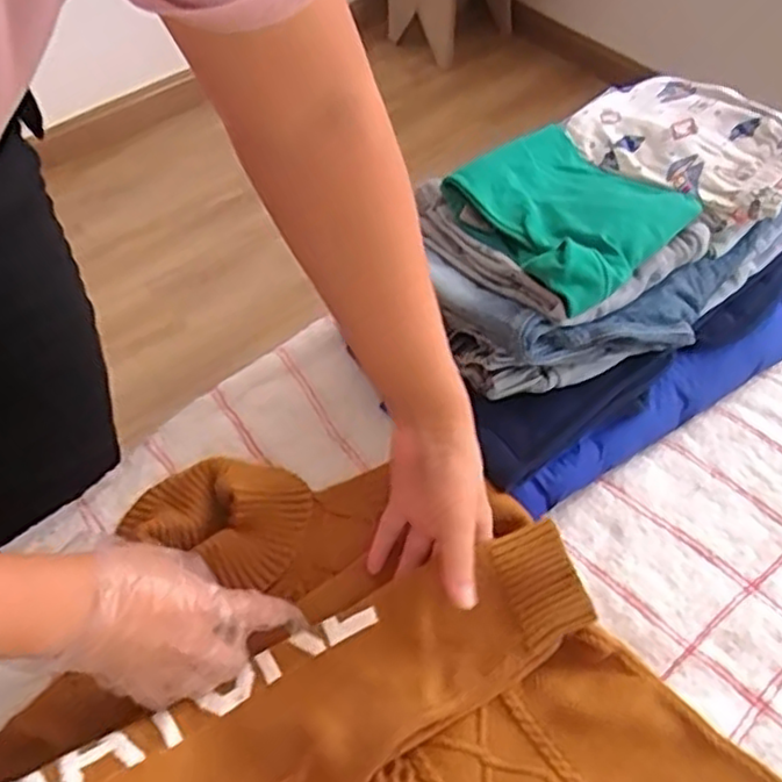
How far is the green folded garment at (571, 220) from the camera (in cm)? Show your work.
Edge pixels: (498, 146), (636, 273)
True span ≈ 13.8 cm
Span in pixels = √((636 - 498)² + (273 - 146)²) = 188 px
Focal length ≈ 780 px
Distance = focal length · true span / span in pixels = 780 · 13.8 / 188 = 57.3 cm
